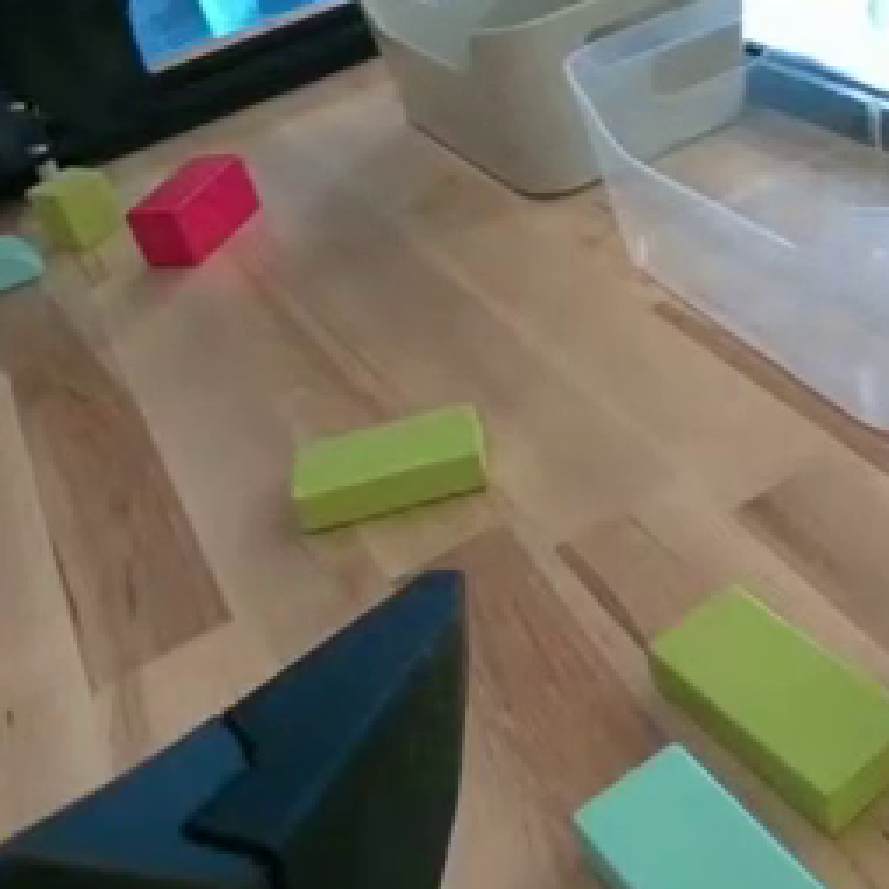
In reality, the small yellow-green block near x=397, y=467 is 3 cm wide.
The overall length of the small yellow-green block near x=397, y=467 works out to 6 cm.
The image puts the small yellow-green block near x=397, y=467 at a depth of 36 cm.
